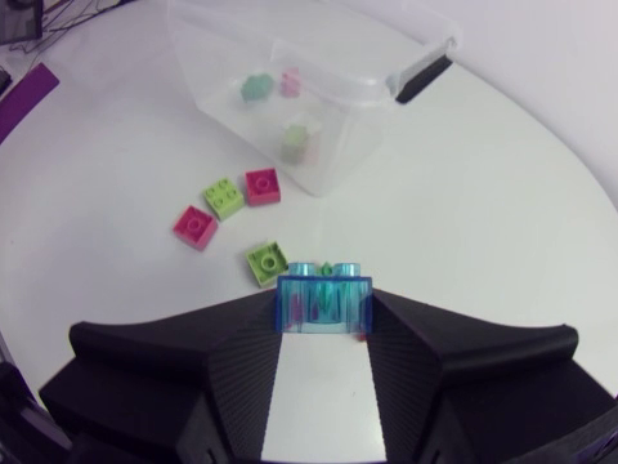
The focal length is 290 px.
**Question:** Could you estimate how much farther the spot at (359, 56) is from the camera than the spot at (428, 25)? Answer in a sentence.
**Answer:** Depth-wise, the spot at (359, 56) exceeds the spot at (428, 25) by 7.7 cm.

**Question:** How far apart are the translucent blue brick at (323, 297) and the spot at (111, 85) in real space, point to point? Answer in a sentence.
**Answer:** The distance from the translucent blue brick at (323, 297) to the spot at (111, 85) is 52.4 cm.

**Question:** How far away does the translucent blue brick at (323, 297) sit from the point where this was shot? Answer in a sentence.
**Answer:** The depth of the translucent blue brick at (323, 297) is 9.3 cm.

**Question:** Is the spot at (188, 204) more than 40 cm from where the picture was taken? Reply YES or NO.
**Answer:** NO

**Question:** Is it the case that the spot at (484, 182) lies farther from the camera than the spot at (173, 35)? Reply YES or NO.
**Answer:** YES

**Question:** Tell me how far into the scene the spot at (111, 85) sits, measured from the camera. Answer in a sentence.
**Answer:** Looking through the camera, the spot at (111, 85) is about 37.5 cm away.

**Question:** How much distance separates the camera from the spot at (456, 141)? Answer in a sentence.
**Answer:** From the lens, the spot at (456, 141) is about 37.4 cm away.

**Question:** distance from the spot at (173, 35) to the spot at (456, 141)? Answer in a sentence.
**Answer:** Going straight from the spot at (173, 35) to the spot at (456, 141) covers 39.5 cm.

